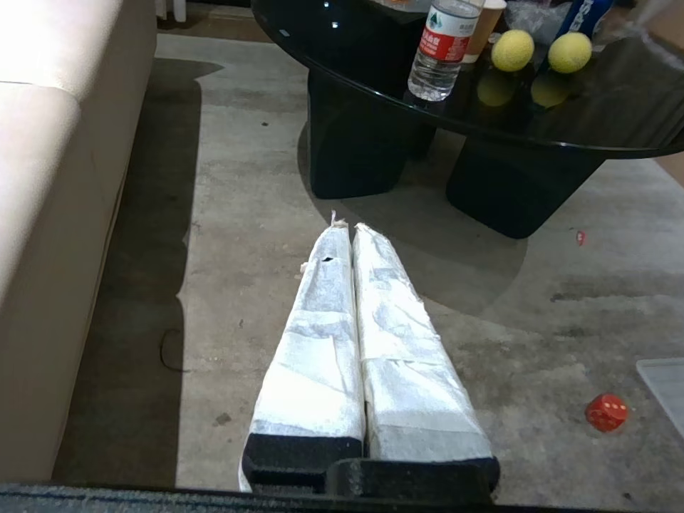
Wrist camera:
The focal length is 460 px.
the red die at pixel x=608, y=410 physical width (m) ... 0.066
greater camera distance (the red die at pixel x=608, y=410, the grey rug at pixel x=553, y=308) ... grey rug
